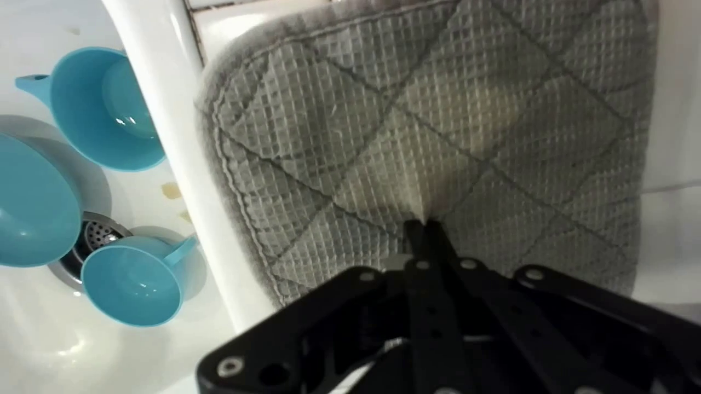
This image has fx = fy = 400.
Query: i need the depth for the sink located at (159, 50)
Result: about 16.3 cm
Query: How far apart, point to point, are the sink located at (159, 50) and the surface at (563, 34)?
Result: about 15.7 cm
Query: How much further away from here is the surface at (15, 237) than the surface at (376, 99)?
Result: about 24.7 cm
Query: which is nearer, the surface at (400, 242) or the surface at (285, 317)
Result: the surface at (285, 317)
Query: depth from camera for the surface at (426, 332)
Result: about 9.0 cm
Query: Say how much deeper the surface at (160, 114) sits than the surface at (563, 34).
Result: about 2.7 cm
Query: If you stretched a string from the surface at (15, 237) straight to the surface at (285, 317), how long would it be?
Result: about 42.9 cm
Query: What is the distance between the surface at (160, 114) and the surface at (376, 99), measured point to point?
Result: about 9.7 cm
